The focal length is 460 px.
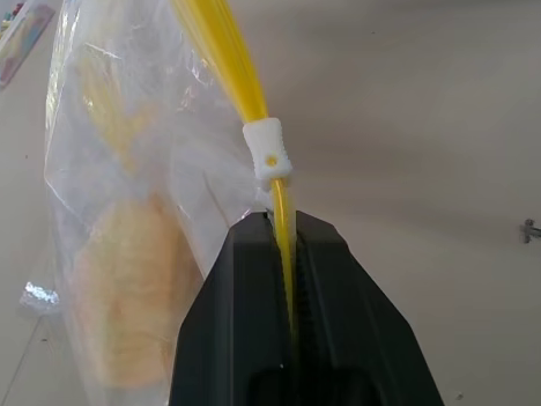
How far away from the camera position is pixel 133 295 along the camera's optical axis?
0.154 metres

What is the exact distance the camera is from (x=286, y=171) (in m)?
0.082

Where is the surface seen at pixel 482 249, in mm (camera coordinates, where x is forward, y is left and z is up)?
(132, -59, -13)

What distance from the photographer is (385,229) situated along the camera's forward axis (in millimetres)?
146

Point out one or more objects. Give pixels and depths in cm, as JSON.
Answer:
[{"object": "yellow zip strip", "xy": [220, 60], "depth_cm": 8.5}, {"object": "white slider", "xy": [268, 149], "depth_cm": 8.2}]

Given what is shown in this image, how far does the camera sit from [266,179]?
8.1cm

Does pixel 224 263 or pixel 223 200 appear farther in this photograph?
pixel 223 200

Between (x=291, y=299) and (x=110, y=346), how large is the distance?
0.102 meters

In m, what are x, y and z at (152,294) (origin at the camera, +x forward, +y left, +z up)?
(0.149, 0.039, -0.030)

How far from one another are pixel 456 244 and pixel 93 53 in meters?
0.133

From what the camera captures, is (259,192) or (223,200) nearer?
(259,192)

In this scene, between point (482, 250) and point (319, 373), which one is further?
point (482, 250)

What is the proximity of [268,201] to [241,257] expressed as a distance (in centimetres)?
1.5

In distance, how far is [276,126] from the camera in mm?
84

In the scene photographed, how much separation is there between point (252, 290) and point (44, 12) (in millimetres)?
387

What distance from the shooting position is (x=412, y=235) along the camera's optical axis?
5.59 inches

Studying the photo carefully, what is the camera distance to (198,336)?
0.209 feet

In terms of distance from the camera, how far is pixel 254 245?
75 millimetres
